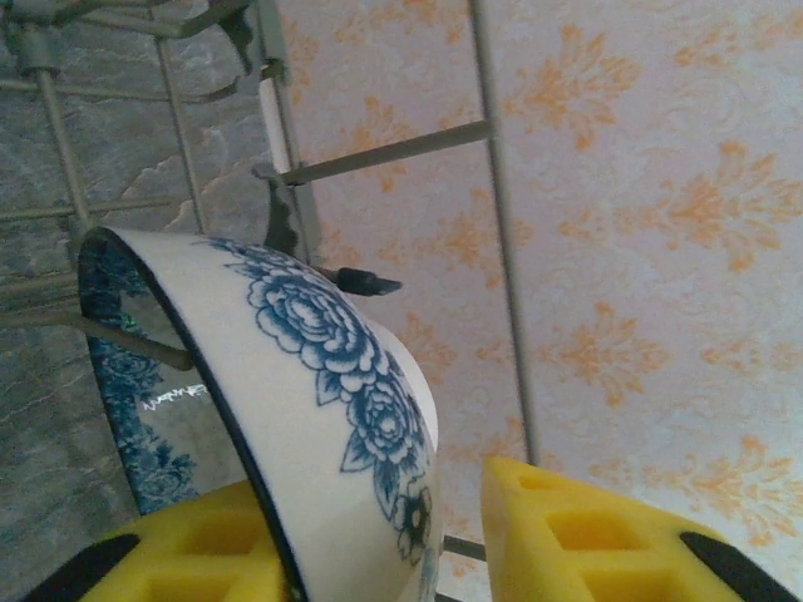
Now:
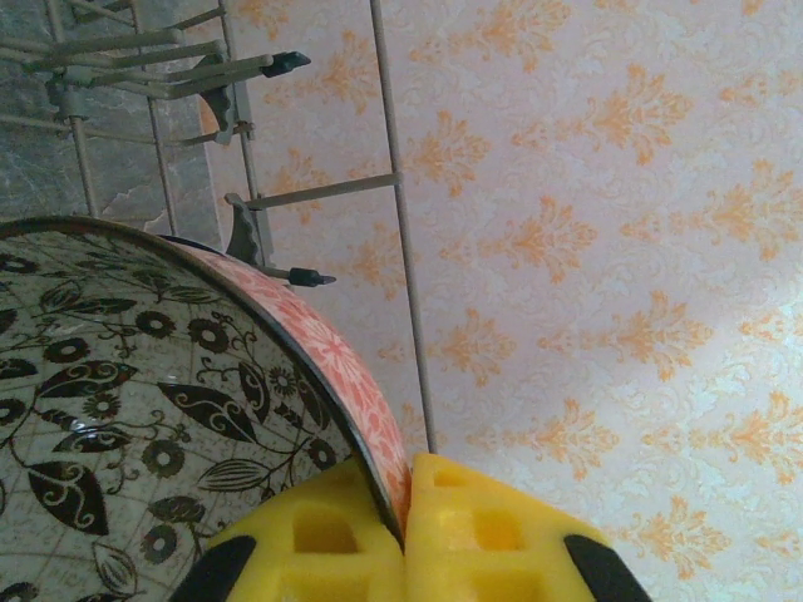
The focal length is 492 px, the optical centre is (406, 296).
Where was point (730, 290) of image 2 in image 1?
out of view
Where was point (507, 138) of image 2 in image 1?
[668, 56]
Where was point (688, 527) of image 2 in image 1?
out of view
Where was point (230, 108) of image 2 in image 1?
[253, 41]
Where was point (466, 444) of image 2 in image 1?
[589, 476]
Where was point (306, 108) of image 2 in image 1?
[385, 42]
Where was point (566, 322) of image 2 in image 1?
[751, 330]
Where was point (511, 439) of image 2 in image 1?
[654, 478]
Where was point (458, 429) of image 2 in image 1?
[580, 456]
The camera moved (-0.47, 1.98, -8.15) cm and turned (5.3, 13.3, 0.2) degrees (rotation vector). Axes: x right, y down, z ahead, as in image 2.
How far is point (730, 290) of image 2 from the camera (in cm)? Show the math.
Match in image 1: out of view, so can't triangulate
Estimated depth ≈ 30.3 cm
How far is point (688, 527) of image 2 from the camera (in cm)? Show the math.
Match in image 1: out of view, so can't triangulate
Estimated depth ≈ 33.2 cm
